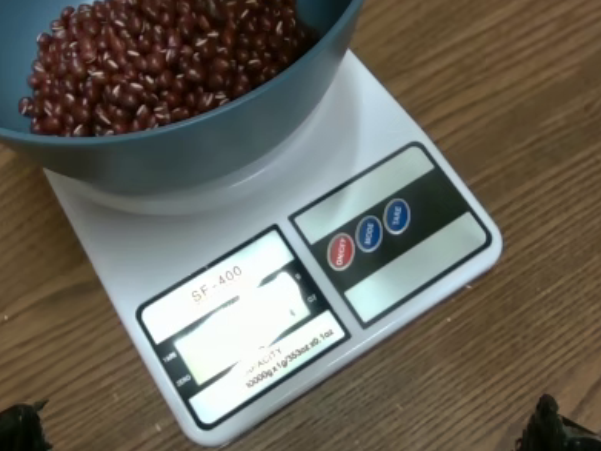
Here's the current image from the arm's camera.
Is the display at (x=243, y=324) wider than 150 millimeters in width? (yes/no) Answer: no
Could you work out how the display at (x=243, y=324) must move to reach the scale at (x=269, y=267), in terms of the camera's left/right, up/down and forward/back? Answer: right: 10 millimeters, up: 22 millimeters, forward: 7 millimeters
